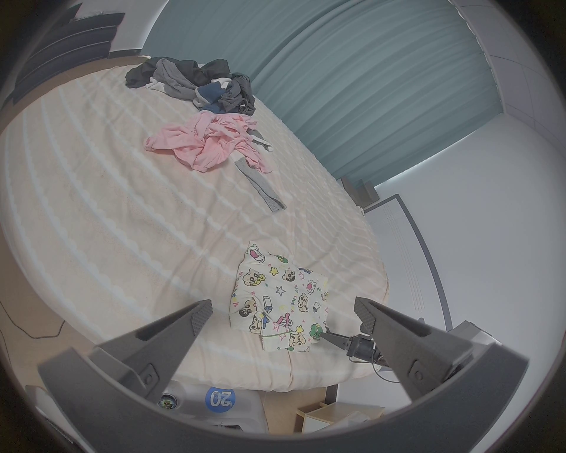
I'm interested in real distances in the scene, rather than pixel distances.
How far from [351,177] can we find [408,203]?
73.6cm

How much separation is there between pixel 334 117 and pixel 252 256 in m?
1.504

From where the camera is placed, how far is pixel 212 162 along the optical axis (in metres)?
0.374

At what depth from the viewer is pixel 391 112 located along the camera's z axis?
1.027 metres

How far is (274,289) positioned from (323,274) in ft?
0.947

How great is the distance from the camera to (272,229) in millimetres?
476

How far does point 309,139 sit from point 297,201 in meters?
1.101

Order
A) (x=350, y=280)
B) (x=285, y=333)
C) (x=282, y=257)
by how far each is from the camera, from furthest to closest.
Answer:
(x=350, y=280) > (x=282, y=257) > (x=285, y=333)

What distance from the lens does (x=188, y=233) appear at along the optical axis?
289mm

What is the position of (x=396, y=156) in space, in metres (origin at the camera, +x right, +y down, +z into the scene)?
(1.256, -0.776, 1.364)

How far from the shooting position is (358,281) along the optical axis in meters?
0.715

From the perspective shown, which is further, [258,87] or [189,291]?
[258,87]

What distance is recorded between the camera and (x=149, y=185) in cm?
25.9

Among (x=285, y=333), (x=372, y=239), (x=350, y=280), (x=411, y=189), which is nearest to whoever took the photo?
(x=285, y=333)

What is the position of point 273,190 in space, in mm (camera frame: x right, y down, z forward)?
(-34, -130, 551)

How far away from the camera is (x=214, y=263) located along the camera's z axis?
303 mm

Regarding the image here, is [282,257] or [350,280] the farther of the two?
[350,280]

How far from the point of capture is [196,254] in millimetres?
282

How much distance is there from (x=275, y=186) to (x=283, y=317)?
459 millimetres

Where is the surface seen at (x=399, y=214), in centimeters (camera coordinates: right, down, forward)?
(110.0, -11.1, 122.4)

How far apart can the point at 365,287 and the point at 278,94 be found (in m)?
1.667

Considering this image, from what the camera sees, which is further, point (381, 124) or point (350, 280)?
point (381, 124)

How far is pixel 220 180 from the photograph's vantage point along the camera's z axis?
1.345ft
